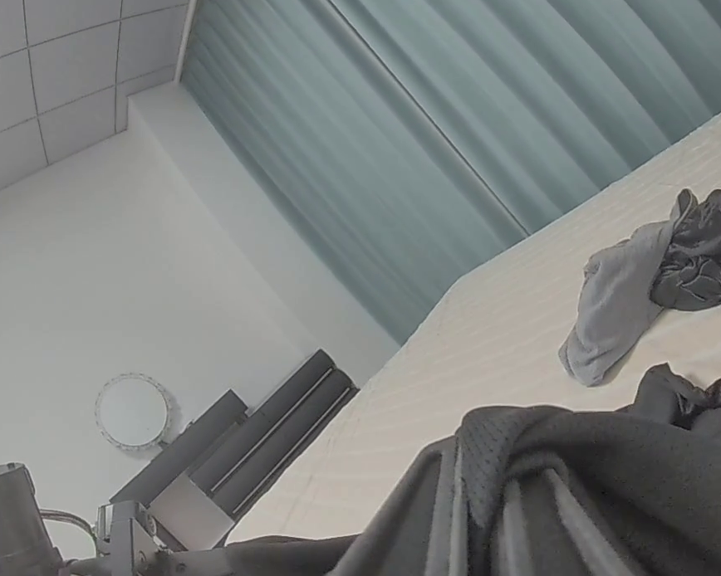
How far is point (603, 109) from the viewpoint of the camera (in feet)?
4.415

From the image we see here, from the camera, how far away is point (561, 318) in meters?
0.786

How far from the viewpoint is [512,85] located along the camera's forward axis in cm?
153.8

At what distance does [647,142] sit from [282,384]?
2.544 metres

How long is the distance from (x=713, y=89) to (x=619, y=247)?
113.5 cm

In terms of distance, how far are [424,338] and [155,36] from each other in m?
2.771

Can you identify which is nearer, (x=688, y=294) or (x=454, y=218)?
(x=688, y=294)

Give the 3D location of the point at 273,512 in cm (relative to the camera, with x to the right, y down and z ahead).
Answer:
(-25.9, 62.3, 117.6)

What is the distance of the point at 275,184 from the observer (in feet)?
10.323

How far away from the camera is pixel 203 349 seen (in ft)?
10.208

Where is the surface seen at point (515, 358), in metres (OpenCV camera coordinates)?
(0.300, 0.145, 0.815)

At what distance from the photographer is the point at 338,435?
1341 mm

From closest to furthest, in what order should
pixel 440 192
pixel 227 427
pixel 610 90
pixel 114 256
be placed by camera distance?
pixel 610 90 → pixel 440 192 → pixel 227 427 → pixel 114 256

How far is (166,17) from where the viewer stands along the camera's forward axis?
2.548 meters

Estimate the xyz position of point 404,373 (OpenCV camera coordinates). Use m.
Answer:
(0.135, 0.271, 1.367)

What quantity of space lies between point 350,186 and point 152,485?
6.906 feet

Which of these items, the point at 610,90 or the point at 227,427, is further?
the point at 227,427

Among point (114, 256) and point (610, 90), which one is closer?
point (610, 90)

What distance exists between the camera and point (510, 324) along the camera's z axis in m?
0.989

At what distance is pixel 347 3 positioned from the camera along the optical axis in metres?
1.822

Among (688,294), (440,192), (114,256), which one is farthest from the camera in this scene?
(114,256)

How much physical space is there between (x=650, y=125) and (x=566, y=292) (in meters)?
0.940

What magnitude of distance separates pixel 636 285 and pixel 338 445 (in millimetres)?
971
